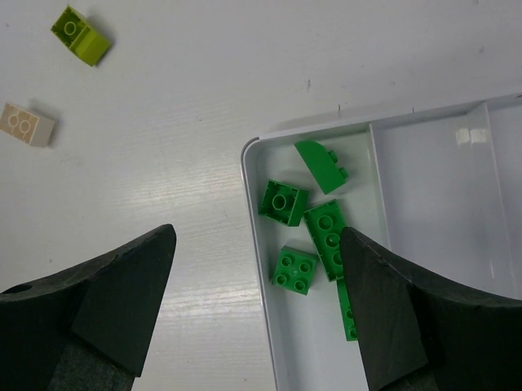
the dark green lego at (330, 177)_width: 2.4 centimetres
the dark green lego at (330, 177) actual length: 4.3 centimetres
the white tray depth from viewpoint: 26.3 centimetres
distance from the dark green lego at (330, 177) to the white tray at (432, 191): 8.9 centimetres
